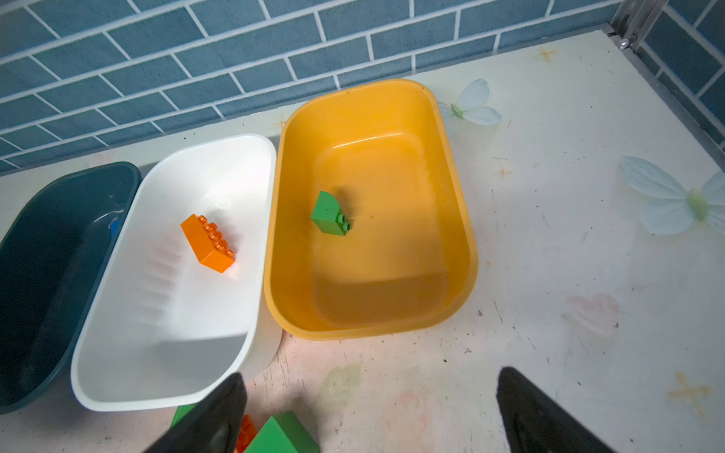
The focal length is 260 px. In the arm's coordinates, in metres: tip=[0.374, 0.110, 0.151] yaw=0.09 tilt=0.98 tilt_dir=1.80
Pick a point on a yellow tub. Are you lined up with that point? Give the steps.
Yellow tub: at (386, 279)
Going straight down, the gripper lands at: (400, 383)
Offset right in the image ≈ -0.008 m
Offset up in the image ≈ 0.083 m
Image right, in the arm's axes = (cos(yaw), sin(yaw)) = (cos(0.09), sin(0.09)) = (0.996, 0.090)
Image up, in the arm's axes = (-sin(yaw), cos(yaw)) = (-0.090, 0.996)
Move = offset right × image right + offset up × image up = -0.008 × (0.996, 0.090) + 0.083 × (-0.090, 0.996) = (-0.015, 0.082) m
Target = tip + move = (0.374, 0.110) + (-0.015, 0.082) = (0.359, 0.192) m
Length of the move = √((-0.015)² + 0.082²) = 0.083 m
Lined up (within 0.02 m)? 0.083 ≥ 0.02, so no
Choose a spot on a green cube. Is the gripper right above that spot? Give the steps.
Green cube: at (328, 218)
Going straight down, the gripper lands at: (400, 383)
Offset right in the image ≈ -0.058 m
Offset up in the image ≈ 0.136 m
Image right, in the arm's axes = (cos(yaw), sin(yaw)) = (cos(0.09), sin(0.09)) = (0.996, 0.090)
Image up, in the arm's axes = (-sin(yaw), cos(yaw)) = (-0.090, 0.996)
Move = offset right × image right + offset up × image up = -0.058 × (0.996, 0.090) + 0.136 × (-0.090, 0.996) = (-0.070, 0.130) m
Target = tip + move = (0.374, 0.110) + (-0.070, 0.130) = (0.304, 0.240) m
Length of the move = √((-0.070)² + 0.130²) = 0.148 m
Lined up (within 0.02 m)? 0.148 ≥ 0.02, so no
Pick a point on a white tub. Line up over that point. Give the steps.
White tub: at (179, 323)
Going straight down, the gripper lands at: (400, 383)
Offset right in the image ≈ -0.231 m
Offset up in the image ≈ 0.055 m
Image right, in the arm's axes = (cos(yaw), sin(yaw)) = (cos(0.09), sin(0.09)) = (0.996, 0.090)
Image up, in the arm's axes = (-sin(yaw), cos(yaw)) = (-0.090, 0.996)
Move = offset right × image right + offset up × image up = -0.231 × (0.996, 0.090) + 0.055 × (-0.090, 0.996) = (-0.235, 0.034) m
Target = tip + move = (0.374, 0.110) + (-0.235, 0.034) = (0.139, 0.144) m
Length of the move = √((-0.235)² + 0.034²) = 0.237 m
Lined up before the move (within 0.02 m)? 0.237 ≥ 0.02, so no
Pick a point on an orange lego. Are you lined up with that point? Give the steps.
Orange lego: at (207, 242)
Going straight down, the gripper lands at: (400, 383)
Offset right in the image ≈ -0.192 m
Offset up in the image ≈ 0.124 m
Image right, in the arm's axes = (cos(yaw), sin(yaw)) = (cos(0.09), sin(0.09)) = (0.996, 0.090)
Image up, in the arm's axes = (-sin(yaw), cos(yaw)) = (-0.090, 0.996)
Move = offset right × image right + offset up × image up = -0.192 × (0.996, 0.090) + 0.124 × (-0.090, 0.996) = (-0.202, 0.106) m
Target = tip + move = (0.374, 0.110) + (-0.202, 0.106) = (0.172, 0.216) m
Length of the move = √((-0.202)² + 0.106²) = 0.228 m
Lined up (within 0.02 m)? 0.228 ≥ 0.02, so no
